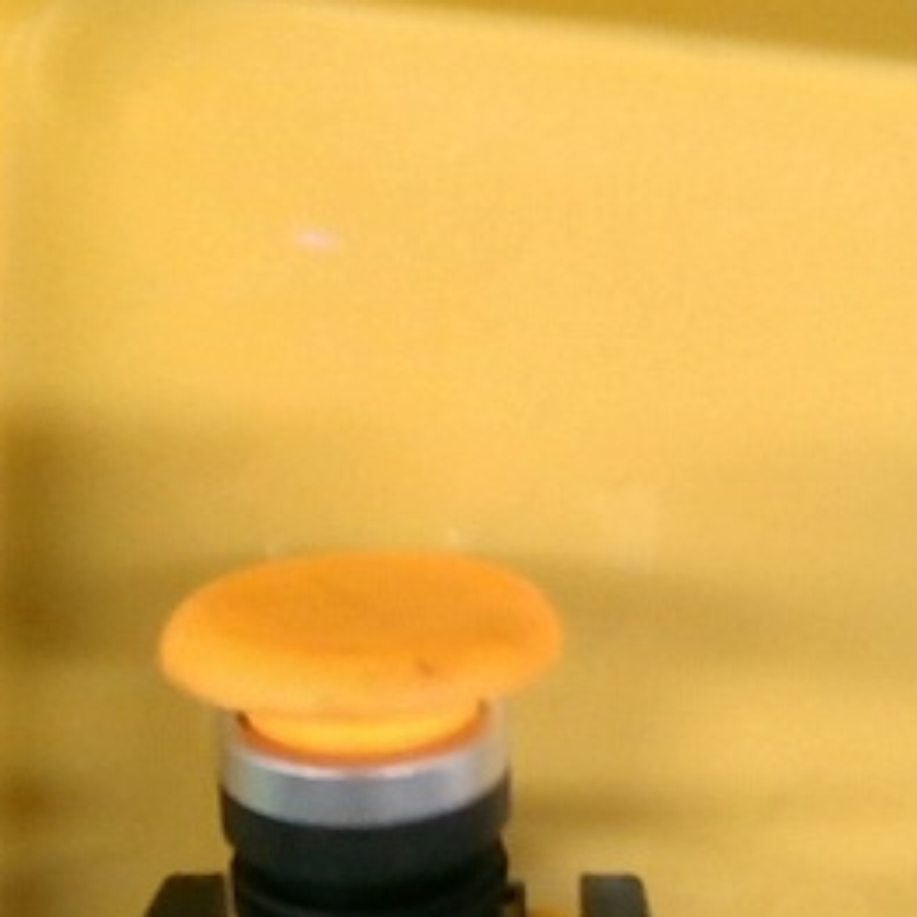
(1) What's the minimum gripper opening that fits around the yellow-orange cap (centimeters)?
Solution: Looks like 3.8 cm.
